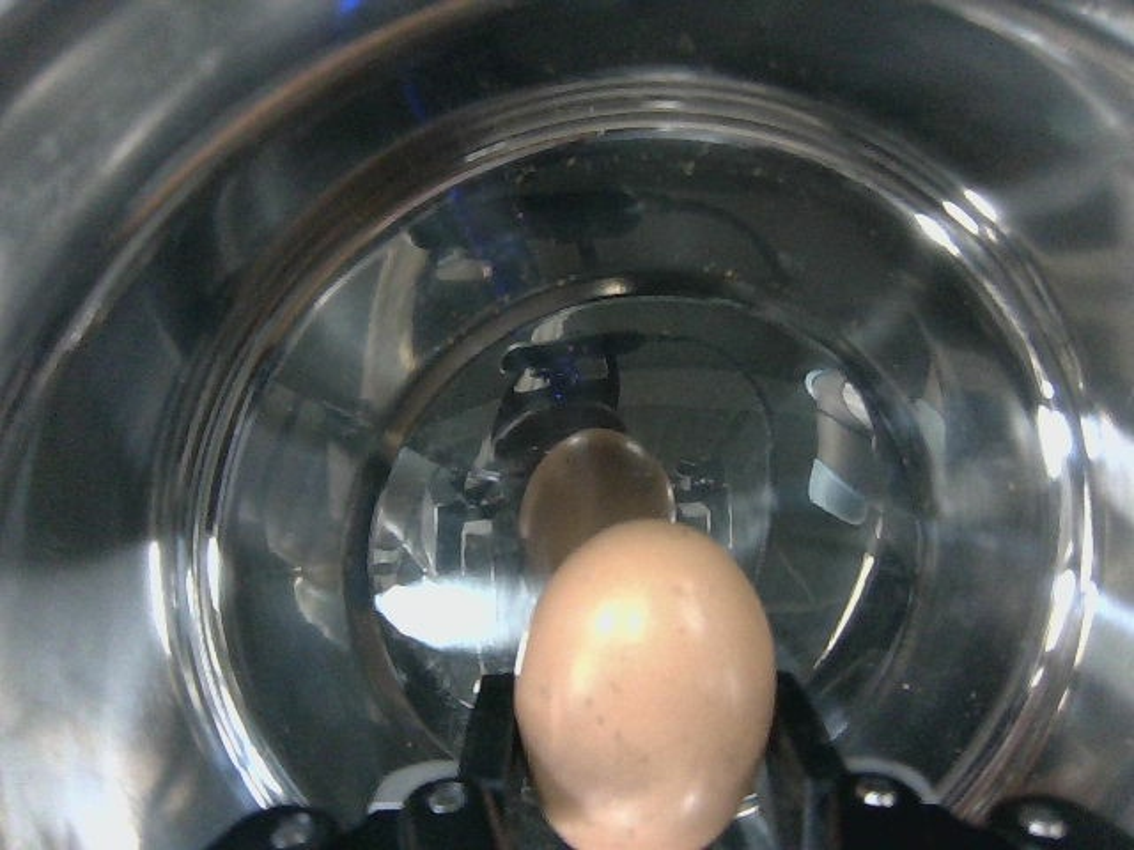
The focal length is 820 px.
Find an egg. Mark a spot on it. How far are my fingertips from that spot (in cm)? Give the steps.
Where the fingertips would meet: at (635, 722), depth: about 16.0 cm
Egg: at (647, 663), depth: about 12.6 cm
Ahead = object depth - fingertip depth = 12.6 - 16.0 = -3.4 cm
Right of the fingertips: about -0.1 cm
Down from the fingertips: about -2.2 cm
Distance = sqrt(ahead^2 + right^2 + down^2) = sqrt((-3.4)^2 + (-0.1)^2 + (-2.2)^2) = 4.1 cm
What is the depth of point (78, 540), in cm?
17.2
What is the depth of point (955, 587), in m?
0.210
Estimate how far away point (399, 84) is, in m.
0.146
